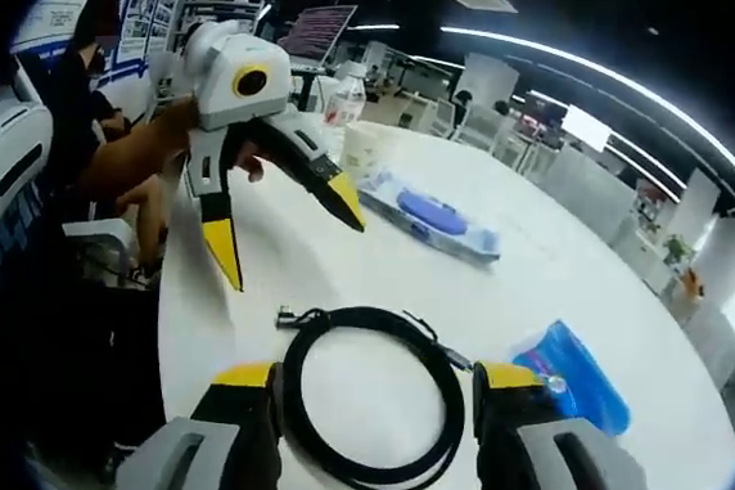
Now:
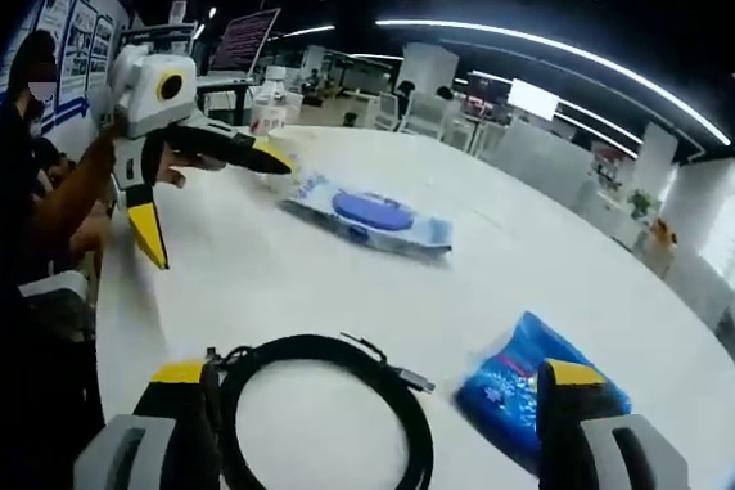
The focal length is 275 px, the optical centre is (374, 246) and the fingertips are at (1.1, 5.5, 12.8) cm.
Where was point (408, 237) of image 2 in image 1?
[463, 242]
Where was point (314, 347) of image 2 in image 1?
[377, 320]
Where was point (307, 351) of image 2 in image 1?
[371, 322]
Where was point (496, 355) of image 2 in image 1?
[527, 352]
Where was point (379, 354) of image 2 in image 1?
[432, 333]
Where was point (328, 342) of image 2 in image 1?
[390, 317]
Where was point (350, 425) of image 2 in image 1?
[399, 390]
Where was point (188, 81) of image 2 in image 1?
[274, 79]
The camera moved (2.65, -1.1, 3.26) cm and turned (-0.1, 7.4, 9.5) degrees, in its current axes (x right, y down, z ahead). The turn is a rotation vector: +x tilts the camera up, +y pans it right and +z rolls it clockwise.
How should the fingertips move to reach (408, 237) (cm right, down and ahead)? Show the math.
In image 1: (463, 242)
Lens distortion: too large to triangulate
Depth by eye ≈ 30.4 cm
Right of the camera = (x - centre x) · depth / focal length = (408 - 374) · 30.4 / 275 = 3.8 cm
Down from the camera = (y - centre y) · depth / focal length = (237 - 246) · 30.4 / 275 = -1.0 cm
From the fingertips = (right, down, depth) - fingertips = (3.8, -1.0, 30.4) - (1.1, 5.5, 12.8) = (2.7, -6.5, 17.6) cm
If I closed now, would that point be between the fingertips? no
